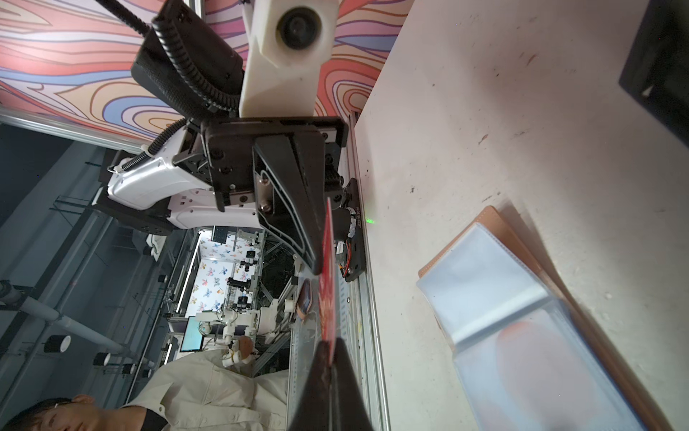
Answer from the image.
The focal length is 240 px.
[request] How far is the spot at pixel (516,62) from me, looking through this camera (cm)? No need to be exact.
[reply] 21
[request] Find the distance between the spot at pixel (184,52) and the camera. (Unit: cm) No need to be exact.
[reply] 15
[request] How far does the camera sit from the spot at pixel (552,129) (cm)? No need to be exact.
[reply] 18
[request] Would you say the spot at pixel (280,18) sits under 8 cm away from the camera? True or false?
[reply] false
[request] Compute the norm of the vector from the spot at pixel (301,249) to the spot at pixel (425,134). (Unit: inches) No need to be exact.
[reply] 10
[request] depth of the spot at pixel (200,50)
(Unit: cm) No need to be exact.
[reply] 18
